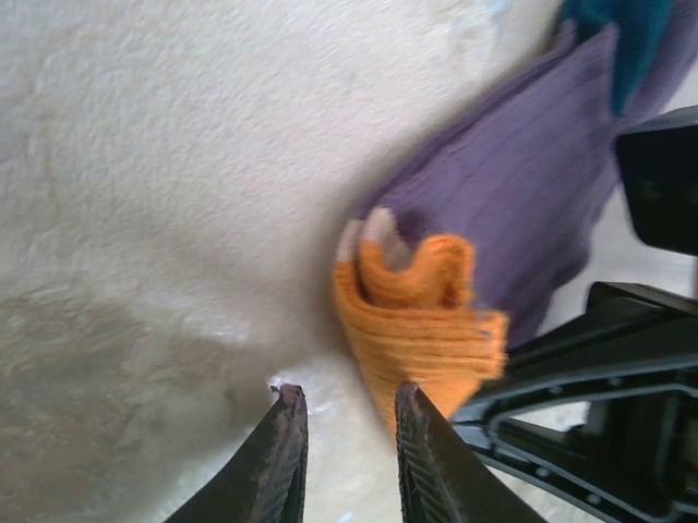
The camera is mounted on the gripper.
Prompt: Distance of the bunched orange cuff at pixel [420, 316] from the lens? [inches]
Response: approx. 3.6 inches

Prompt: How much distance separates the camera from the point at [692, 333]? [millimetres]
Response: approx. 117 millimetres

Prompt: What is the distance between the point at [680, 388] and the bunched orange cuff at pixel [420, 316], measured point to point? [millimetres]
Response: approx. 78 millimetres

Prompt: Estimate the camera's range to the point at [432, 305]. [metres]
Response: approx. 0.100 metres

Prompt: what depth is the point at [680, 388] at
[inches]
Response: approx. 4.4 inches

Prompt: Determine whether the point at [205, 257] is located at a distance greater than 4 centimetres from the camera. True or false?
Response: true

